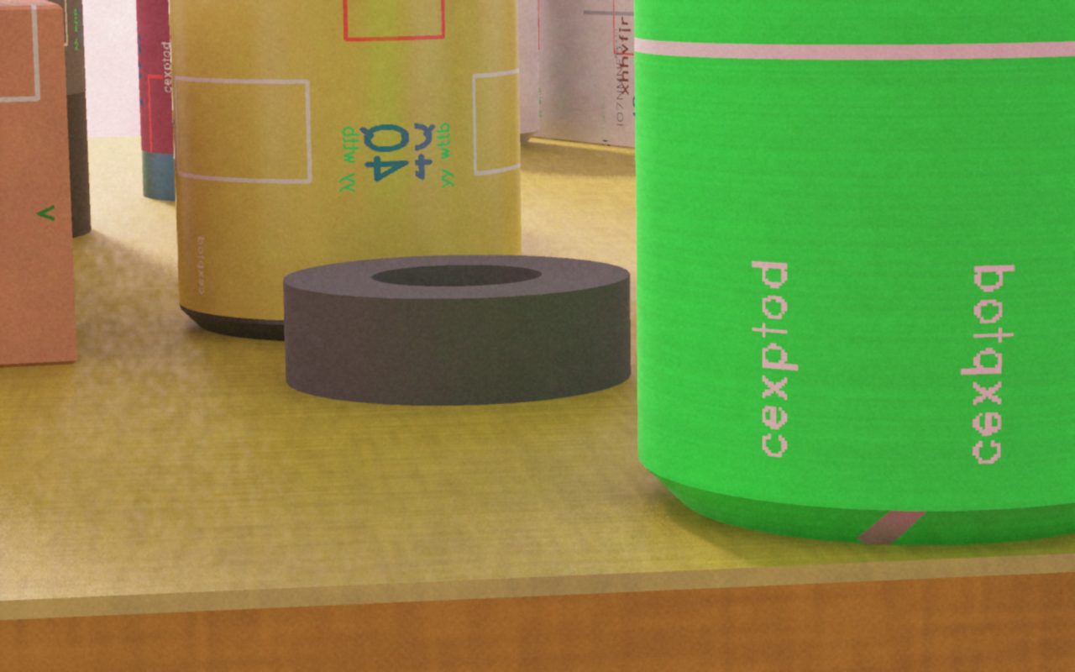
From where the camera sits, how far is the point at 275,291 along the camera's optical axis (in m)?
0.537

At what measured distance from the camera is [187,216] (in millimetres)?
552

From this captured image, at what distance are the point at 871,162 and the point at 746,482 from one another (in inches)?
1.85

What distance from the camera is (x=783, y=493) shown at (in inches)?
13.88

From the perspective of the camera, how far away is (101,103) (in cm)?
313.1

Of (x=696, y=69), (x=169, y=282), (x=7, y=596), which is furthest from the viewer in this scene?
(x=169, y=282)

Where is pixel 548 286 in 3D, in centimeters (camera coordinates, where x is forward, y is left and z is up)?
(47.6, -0.2, 0.9)

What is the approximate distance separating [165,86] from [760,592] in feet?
1.732

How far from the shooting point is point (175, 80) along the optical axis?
1.812 ft

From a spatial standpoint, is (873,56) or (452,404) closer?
(873,56)

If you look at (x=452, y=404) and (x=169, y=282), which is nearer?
(x=452, y=404)

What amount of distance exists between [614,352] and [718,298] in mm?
126

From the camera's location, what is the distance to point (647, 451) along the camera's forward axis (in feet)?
1.234

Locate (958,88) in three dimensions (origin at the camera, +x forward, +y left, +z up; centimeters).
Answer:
(33.8, -5.4, 3.2)

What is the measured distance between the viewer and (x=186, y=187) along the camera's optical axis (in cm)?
55.1

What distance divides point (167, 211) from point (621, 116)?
0.265 m

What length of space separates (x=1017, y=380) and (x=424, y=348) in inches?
5.68

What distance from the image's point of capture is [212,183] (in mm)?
542

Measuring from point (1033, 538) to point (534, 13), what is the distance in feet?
2.295

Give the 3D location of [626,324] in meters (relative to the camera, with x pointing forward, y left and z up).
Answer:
(0.487, -0.016, 0.002)

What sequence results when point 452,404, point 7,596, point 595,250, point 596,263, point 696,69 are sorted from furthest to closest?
point 595,250
point 596,263
point 452,404
point 696,69
point 7,596

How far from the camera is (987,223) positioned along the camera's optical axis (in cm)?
34.1

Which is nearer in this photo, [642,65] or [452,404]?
[642,65]
